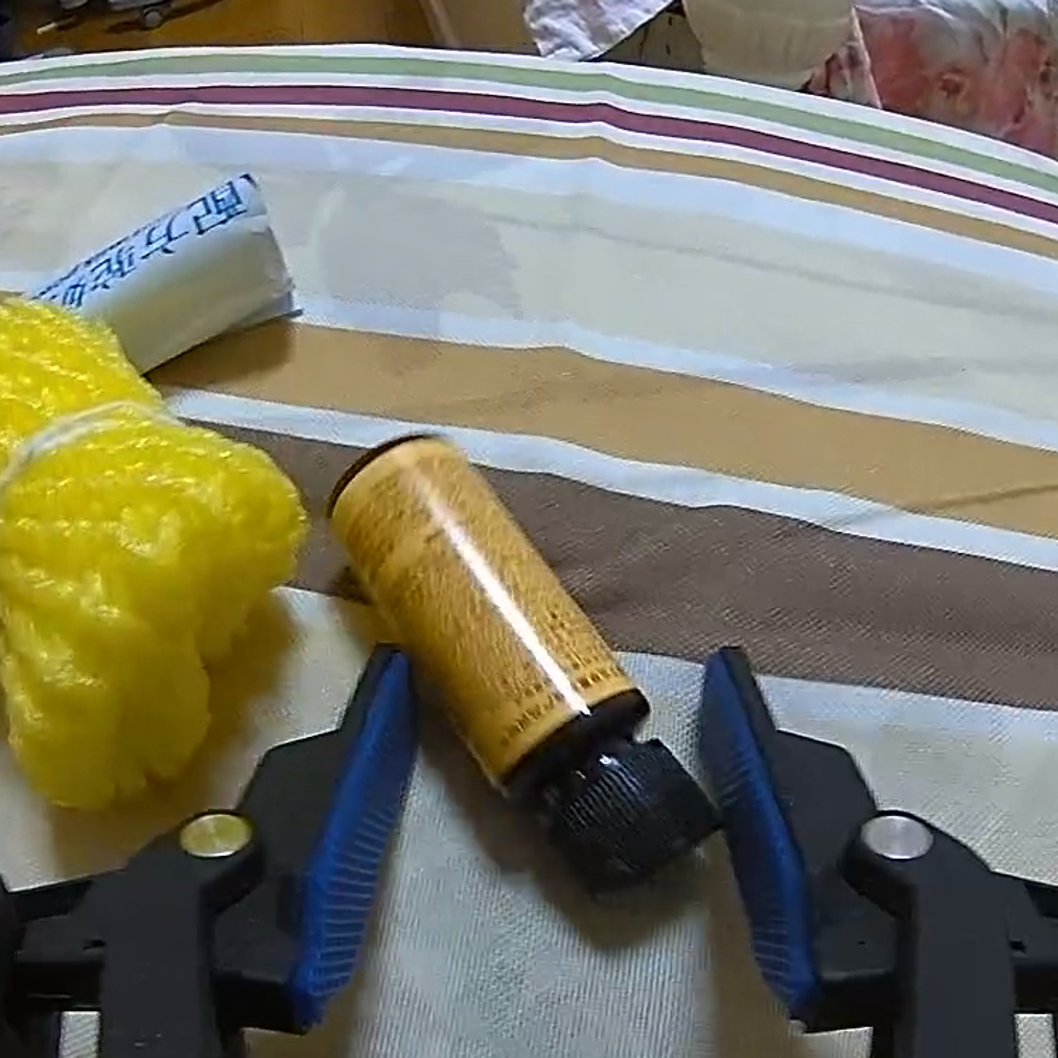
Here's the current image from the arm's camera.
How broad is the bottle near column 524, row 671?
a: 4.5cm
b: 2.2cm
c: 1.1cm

b

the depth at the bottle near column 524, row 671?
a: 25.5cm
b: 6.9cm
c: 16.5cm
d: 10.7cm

d

